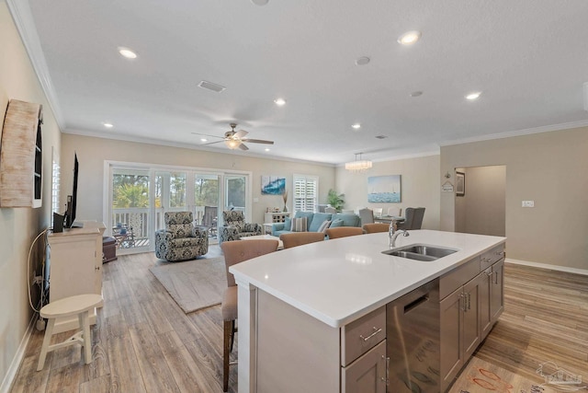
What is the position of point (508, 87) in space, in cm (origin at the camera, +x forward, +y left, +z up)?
(308, -260, 131)

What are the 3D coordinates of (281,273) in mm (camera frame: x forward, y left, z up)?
(1438, 70, -437)

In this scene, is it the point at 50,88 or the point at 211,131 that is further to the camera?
the point at 211,131

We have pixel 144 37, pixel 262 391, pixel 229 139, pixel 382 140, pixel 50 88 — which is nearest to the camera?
pixel 262 391

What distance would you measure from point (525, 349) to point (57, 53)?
201 inches

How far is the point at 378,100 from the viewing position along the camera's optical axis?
3492mm

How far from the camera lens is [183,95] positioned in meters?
3.35

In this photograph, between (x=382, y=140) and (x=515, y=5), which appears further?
(x=382, y=140)

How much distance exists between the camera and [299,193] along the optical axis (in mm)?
8938

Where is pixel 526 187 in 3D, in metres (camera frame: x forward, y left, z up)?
(4.97, -4.56, 0.18)

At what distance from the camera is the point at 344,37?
211 cm

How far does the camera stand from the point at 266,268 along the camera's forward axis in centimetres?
154

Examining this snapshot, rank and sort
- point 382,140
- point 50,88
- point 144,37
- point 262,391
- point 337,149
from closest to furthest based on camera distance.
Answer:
point 262,391, point 144,37, point 50,88, point 382,140, point 337,149

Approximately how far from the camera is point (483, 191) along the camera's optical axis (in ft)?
24.0

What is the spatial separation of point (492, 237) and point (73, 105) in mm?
5809

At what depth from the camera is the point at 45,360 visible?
2080 mm

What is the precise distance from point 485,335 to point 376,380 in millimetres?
1870

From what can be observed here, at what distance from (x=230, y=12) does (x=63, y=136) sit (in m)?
5.20

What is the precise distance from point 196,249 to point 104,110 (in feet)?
9.67

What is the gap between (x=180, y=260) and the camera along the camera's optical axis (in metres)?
5.15

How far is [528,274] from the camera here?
4.39m

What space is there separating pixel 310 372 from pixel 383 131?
4.84 metres

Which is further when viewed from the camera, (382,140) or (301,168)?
(301,168)
